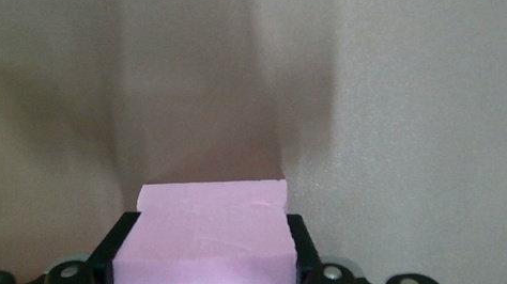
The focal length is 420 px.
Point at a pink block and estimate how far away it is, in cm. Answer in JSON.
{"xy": [204, 266], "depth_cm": 12.3}
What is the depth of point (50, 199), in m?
0.181
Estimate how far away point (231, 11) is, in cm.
15.8
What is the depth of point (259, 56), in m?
0.163
